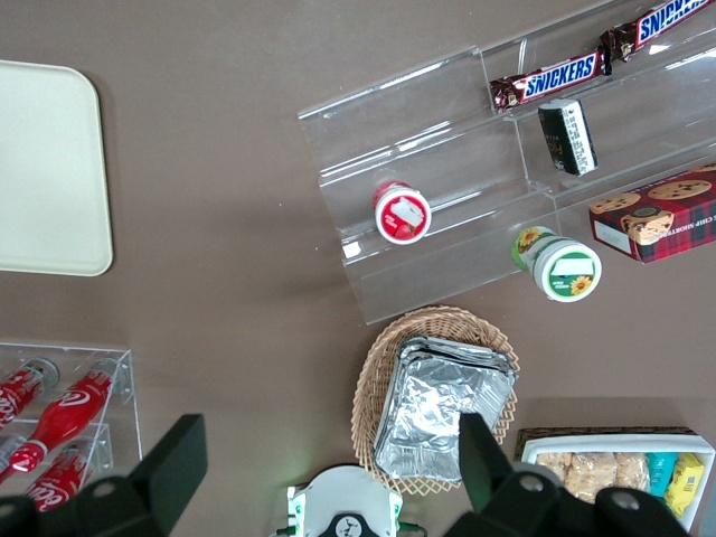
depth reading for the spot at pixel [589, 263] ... 37 cm
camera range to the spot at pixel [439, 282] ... 52 cm
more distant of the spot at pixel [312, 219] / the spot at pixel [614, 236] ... The spot at pixel [312, 219]
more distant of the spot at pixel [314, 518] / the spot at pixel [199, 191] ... The spot at pixel [314, 518]
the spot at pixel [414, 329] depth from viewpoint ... 62 cm
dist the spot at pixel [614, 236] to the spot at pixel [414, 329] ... 28 cm
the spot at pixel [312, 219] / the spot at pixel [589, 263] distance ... 33 cm
